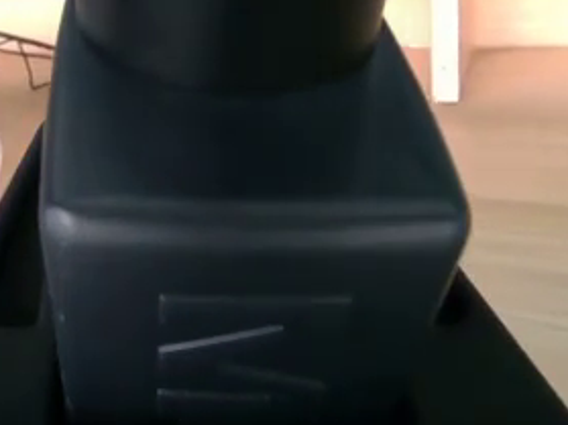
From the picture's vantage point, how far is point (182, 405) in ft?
0.231

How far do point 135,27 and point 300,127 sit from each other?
1.9 centimetres

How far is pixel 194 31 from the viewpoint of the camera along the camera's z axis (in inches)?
2.42

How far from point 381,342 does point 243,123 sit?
0.025m

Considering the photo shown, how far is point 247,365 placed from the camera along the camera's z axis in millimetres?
67

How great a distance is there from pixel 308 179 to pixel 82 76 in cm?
2.6

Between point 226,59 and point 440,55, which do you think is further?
point 440,55

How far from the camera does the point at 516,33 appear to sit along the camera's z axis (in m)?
0.572

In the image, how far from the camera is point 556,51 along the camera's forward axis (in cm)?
56.5

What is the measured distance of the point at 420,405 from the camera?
77mm

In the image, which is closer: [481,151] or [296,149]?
[296,149]

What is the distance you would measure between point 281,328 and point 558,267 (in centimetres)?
33.8

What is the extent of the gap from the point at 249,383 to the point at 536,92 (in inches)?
19.54

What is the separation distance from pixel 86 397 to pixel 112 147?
0.091ft

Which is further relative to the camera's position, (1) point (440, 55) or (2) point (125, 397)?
(1) point (440, 55)

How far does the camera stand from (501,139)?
0.477m

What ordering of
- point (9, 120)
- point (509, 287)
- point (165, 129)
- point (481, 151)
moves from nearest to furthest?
point (165, 129) < point (509, 287) < point (481, 151) < point (9, 120)

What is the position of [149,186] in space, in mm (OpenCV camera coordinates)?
(-12, -2, 56)

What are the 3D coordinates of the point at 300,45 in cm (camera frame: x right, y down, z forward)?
(0.1, -1.6, 6.4)

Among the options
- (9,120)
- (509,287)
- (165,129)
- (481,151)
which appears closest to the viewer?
(165,129)

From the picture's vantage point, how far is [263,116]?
2.54 inches

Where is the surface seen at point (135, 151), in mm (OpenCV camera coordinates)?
(-13, -5, 58)

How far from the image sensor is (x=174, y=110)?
2.49 inches
